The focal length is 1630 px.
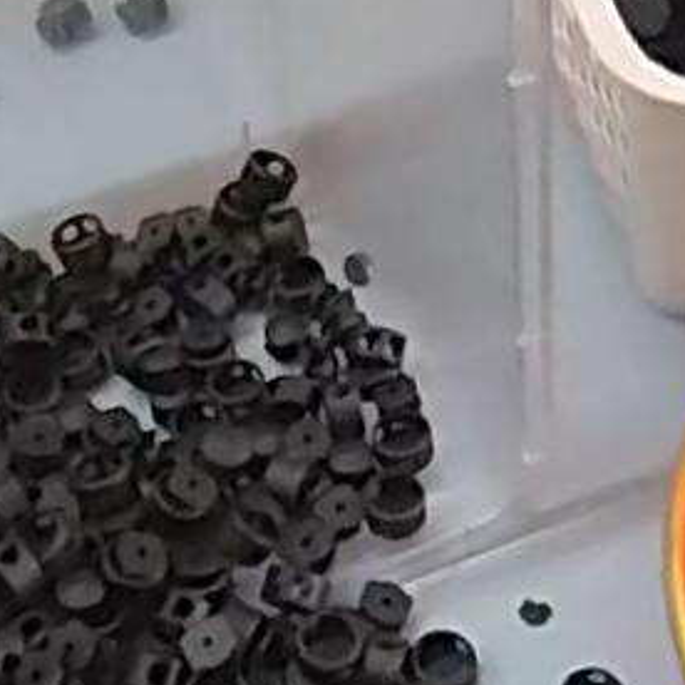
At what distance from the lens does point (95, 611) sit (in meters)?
0.41

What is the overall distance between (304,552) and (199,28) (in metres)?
0.22

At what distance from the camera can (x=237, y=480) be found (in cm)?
44.1

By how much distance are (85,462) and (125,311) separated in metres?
0.06

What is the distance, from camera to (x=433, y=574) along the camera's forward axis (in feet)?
1.45

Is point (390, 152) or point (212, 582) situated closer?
point (212, 582)

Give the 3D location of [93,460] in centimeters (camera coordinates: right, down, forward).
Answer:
(-6.9, 3.3, 45.1)

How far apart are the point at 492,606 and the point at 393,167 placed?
5.89 inches

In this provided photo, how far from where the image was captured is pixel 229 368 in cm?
47.7

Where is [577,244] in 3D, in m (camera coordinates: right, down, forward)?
(0.071, -0.030, 0.494)

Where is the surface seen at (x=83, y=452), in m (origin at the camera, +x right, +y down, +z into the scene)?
(-0.073, 0.031, 0.454)

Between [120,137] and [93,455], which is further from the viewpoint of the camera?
[120,137]

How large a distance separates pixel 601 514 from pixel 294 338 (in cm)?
10.4

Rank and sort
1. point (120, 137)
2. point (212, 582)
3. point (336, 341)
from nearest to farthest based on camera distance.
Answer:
point (212, 582)
point (336, 341)
point (120, 137)

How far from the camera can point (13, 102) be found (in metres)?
0.57

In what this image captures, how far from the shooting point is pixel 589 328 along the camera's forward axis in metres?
0.49

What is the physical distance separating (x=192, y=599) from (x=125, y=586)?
0.68 inches

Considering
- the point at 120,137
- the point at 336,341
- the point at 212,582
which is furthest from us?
the point at 120,137

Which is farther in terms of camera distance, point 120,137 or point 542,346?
point 120,137

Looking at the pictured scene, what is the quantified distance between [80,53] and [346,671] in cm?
26.5

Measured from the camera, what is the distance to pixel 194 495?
43.3 cm

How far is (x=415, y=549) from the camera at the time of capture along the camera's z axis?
0.44 meters

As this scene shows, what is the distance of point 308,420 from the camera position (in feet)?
1.50
